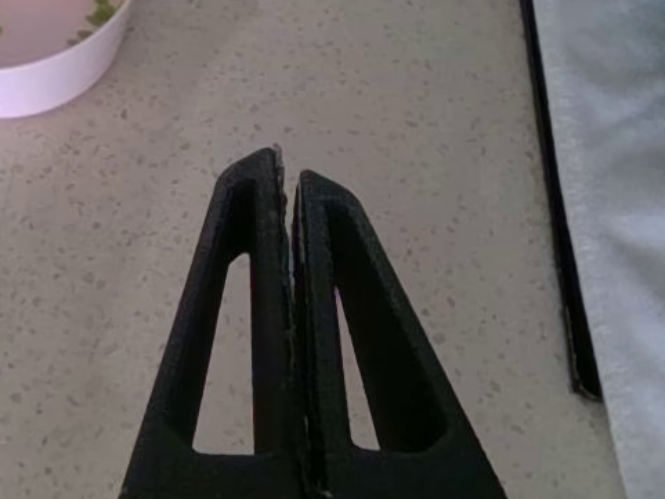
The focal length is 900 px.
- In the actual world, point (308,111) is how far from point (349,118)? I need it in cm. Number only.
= 1.7
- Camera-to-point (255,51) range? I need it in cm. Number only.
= 38.7
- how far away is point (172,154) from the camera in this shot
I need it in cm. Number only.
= 35.7
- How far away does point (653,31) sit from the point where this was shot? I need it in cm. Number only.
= 41.0
